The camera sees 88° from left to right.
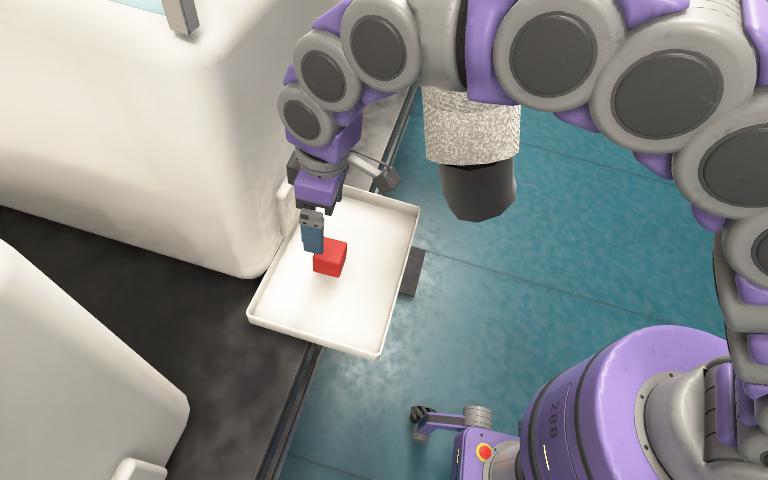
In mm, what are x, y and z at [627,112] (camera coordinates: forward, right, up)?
(245, 149, 78)

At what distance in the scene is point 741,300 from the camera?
29.4 cm

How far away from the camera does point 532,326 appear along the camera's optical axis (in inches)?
70.75

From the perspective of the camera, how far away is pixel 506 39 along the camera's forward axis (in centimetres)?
25.6

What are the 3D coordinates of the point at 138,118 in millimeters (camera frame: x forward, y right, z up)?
(443, -272, 135)

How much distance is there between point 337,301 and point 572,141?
237.5 centimetres

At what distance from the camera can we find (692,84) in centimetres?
21.9

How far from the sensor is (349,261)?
79.3cm

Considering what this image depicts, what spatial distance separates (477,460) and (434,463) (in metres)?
0.40

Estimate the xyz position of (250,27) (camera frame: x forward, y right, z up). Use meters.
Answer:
(0.431, -0.144, 0.229)

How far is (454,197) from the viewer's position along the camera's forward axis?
0.81 metres

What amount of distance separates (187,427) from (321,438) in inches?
37.24

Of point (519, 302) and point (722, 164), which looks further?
point (519, 302)

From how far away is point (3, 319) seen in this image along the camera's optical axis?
246 mm

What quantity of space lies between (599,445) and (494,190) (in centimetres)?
44.4

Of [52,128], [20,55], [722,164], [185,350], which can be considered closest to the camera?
[722,164]

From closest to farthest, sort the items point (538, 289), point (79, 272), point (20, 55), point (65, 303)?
point (65, 303), point (20, 55), point (79, 272), point (538, 289)

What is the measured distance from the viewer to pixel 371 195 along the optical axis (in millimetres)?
863

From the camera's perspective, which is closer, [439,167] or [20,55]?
[20,55]

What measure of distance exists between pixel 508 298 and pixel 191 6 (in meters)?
1.76

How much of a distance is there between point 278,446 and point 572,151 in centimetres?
247.7

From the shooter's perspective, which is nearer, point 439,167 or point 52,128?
point 52,128

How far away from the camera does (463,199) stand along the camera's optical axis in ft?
2.61
